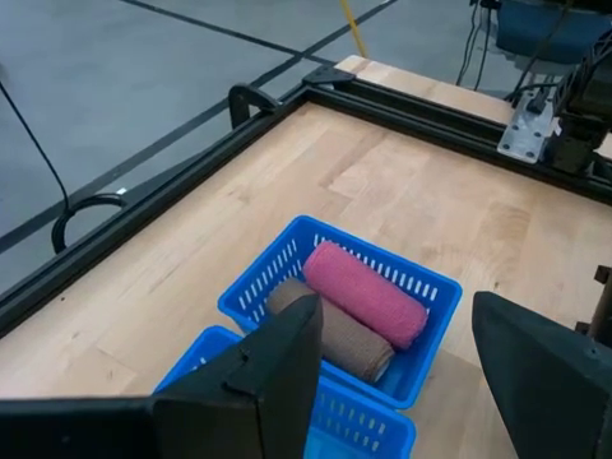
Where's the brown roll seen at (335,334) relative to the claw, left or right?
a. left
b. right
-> a
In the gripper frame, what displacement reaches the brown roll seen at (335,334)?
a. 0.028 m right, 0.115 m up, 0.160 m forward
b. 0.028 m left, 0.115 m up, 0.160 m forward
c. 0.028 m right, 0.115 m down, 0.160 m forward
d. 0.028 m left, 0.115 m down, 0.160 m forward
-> d
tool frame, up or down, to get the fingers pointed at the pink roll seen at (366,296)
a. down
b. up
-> a
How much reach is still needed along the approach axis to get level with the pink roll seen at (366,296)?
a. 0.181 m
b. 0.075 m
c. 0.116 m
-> a
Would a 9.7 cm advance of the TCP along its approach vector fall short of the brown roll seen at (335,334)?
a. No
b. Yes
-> b
